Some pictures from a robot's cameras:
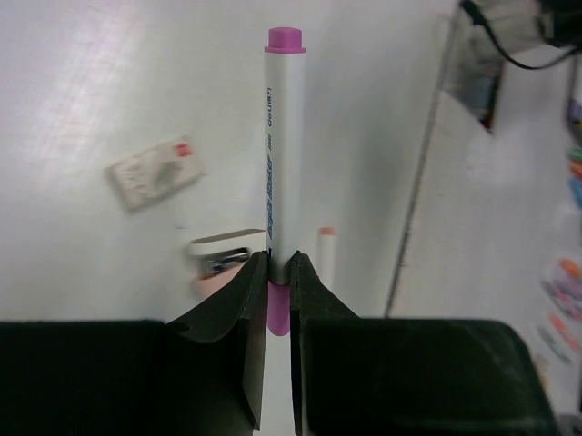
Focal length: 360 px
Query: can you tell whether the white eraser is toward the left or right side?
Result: Left.
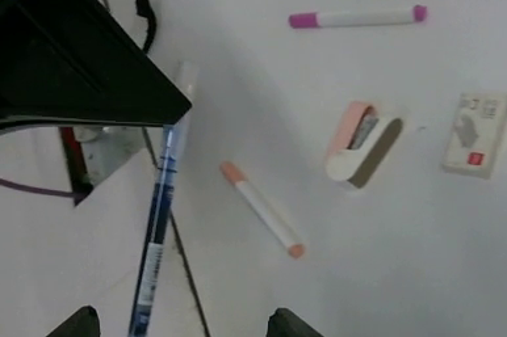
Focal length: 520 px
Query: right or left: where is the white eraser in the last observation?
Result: Right.
